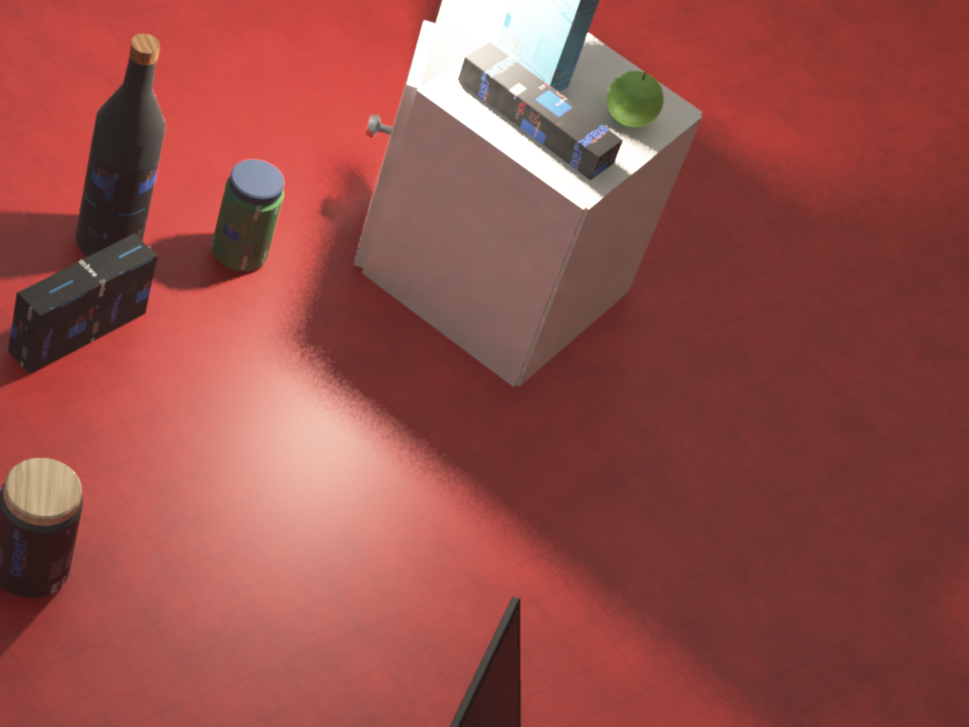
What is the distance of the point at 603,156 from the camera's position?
2579 millimetres

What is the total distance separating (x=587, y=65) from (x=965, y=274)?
657mm

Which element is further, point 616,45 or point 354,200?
point 616,45

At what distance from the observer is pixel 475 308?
2.747m

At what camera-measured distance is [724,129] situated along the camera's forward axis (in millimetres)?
3164

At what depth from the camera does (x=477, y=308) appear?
274.5cm

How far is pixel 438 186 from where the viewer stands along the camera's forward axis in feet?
8.797

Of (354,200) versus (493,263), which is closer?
(493,263)

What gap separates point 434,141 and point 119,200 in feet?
1.156

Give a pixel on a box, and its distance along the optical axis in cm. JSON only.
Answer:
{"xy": [539, 110], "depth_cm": 259.7}

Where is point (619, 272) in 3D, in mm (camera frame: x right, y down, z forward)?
(157, -106, 2832)

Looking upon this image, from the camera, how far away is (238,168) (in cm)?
272.2

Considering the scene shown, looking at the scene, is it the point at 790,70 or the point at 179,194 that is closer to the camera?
the point at 179,194

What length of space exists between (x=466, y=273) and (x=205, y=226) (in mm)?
324

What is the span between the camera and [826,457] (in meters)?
2.823

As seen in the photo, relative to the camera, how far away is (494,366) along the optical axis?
277.9 cm

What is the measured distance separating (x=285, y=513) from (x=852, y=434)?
27.70 inches

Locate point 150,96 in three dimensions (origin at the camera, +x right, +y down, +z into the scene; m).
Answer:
(-0.356, -0.285, 2.601)
